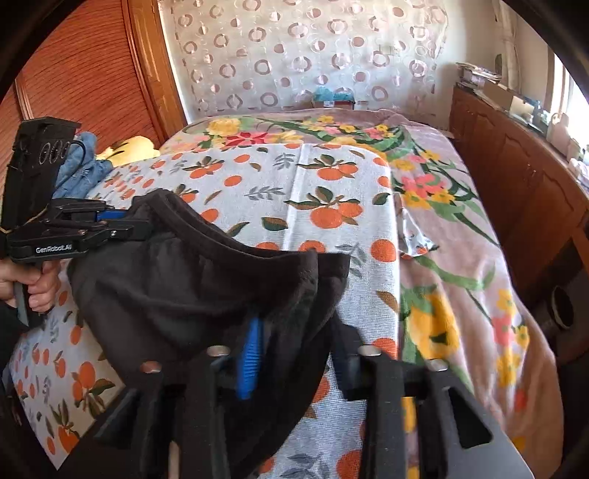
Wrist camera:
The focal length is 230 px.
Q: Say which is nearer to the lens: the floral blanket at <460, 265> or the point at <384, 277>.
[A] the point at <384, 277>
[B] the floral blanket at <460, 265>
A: [A]
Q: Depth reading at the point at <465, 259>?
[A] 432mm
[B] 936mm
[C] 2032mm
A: [A]
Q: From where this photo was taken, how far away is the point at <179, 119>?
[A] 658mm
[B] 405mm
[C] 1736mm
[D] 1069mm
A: [C]
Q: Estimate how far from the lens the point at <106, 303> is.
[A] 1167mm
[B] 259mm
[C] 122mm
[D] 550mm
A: [C]
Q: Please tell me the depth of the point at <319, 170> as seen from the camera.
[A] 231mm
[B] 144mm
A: [A]
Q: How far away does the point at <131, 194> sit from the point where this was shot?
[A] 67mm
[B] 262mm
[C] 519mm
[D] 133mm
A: [B]
